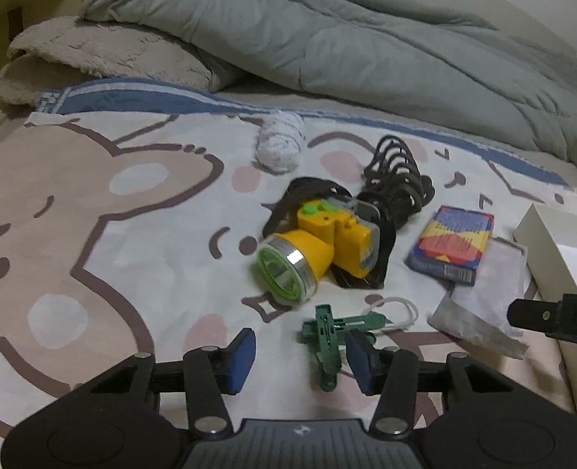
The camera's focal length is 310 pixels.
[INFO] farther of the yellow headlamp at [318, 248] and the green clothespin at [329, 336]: The yellow headlamp
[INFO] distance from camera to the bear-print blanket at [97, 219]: 24.4 cm
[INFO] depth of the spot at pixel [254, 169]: 31.0 cm
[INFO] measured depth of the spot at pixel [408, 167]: 25.4 cm
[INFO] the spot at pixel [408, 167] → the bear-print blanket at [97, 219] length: 28.6 cm
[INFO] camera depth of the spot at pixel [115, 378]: 7.6 cm
